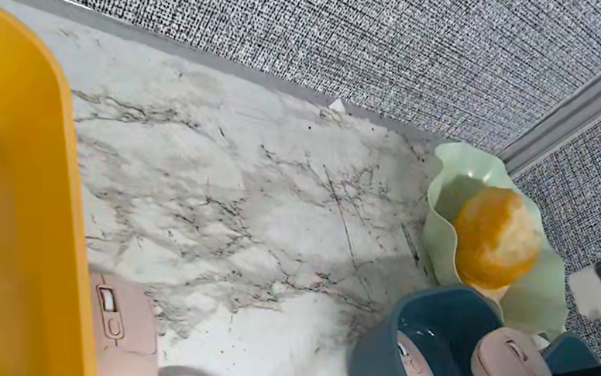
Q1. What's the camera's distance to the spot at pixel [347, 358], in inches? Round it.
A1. Somewhere near 16 inches.

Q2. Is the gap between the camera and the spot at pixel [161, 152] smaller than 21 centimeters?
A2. no

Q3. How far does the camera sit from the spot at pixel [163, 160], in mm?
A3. That's 392 millimeters.

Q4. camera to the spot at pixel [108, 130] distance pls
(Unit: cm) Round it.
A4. The camera is 37 centimeters from the spot at pixel [108, 130].

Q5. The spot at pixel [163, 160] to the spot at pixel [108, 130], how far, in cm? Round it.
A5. Roughly 4 centimeters in a straight line.

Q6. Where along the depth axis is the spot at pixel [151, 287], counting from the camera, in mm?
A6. I'd estimate 332 millimeters.

